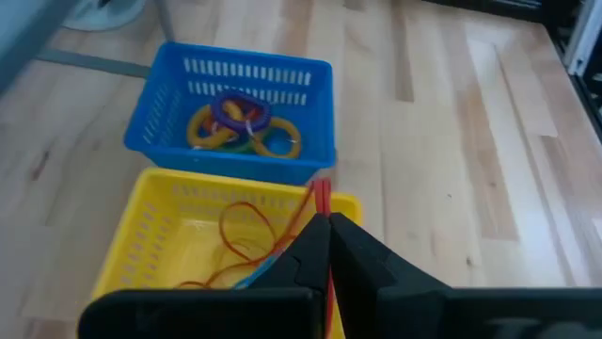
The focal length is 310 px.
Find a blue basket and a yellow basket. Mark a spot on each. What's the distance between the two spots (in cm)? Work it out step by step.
Blue basket: pixel (198, 71), depth ≈ 28.6 cm
Yellow basket: pixel (166, 245), depth ≈ 23.2 cm
Offset in the image plane ≈ 15.1 cm
Depth offset = 28.6 - 23.2 = 5.4 cm
Total distance = sqrt(offset in the image plane^2 + depth offset^2) = sqrt(15.1^2 + 5.4^2) = 16.0 cm
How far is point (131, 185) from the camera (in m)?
0.260
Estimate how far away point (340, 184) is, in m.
0.288
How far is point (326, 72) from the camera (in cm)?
28.2
